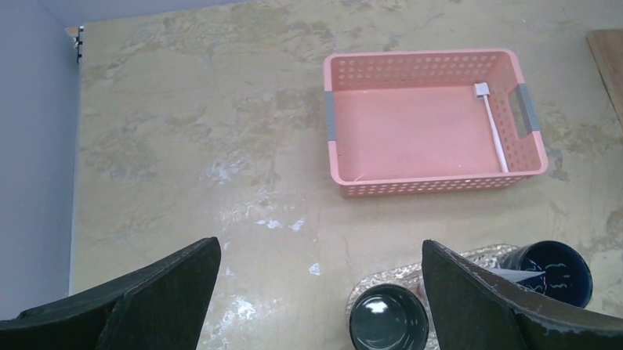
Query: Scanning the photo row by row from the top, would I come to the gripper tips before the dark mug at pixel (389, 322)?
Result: Yes.
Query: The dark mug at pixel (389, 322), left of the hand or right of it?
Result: Right for the dark mug at pixel (389, 322).
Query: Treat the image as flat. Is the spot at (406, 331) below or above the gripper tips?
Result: In the image, the spot at (406, 331) is below the gripper tips.
